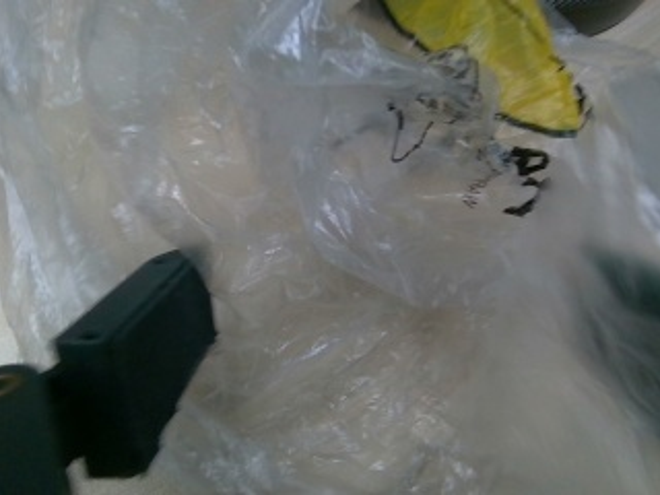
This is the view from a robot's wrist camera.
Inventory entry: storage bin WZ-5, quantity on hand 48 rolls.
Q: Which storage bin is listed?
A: Bin WZ-5
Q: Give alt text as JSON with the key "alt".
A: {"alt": "Dark gripper fingers above a crumpled clear plastic bag with a yellow patch"}
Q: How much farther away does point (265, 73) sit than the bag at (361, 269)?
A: Point (265, 73) is 33 mm farther back.
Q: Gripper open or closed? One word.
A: Open
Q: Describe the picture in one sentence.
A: Dark gripper fingers are spread over a crumpled, see-through plastic bag with black markings and a yellow area near the top.
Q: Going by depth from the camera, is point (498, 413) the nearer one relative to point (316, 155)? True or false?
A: True.
